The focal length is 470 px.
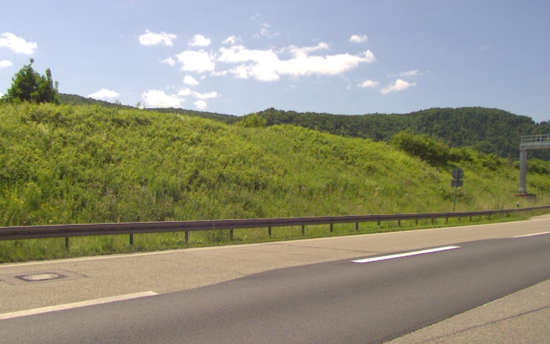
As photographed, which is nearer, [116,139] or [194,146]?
[116,139]

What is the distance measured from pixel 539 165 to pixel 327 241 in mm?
82374

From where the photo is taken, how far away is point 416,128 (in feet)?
185

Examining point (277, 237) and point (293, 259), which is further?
point (277, 237)

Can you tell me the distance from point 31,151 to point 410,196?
86.8 ft

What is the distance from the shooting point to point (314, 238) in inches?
691

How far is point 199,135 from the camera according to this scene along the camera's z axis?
1029 inches

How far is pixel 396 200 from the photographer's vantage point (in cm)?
3358

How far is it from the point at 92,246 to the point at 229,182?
10.9 metres

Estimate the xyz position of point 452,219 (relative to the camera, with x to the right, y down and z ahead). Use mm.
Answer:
(10442, 2762, 30315)

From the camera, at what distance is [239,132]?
105 feet

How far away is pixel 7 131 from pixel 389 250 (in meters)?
14.4

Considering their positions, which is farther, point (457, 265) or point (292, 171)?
point (292, 171)

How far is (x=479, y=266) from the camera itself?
35.8 ft

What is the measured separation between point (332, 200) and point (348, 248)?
40.5 ft

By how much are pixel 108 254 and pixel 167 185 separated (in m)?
7.75

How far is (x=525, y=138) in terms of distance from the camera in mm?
62985

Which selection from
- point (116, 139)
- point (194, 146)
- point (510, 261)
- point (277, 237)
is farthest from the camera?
point (194, 146)

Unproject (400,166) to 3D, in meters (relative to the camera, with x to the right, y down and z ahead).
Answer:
(10.99, -0.43, 44.68)

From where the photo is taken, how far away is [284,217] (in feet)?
72.5

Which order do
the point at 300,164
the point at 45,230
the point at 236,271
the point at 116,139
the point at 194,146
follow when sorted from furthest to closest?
the point at 300,164 → the point at 194,146 → the point at 116,139 → the point at 45,230 → the point at 236,271

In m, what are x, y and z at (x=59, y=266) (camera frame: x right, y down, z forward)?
(-4.56, 1.92, 9.38)

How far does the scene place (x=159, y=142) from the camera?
22.2m
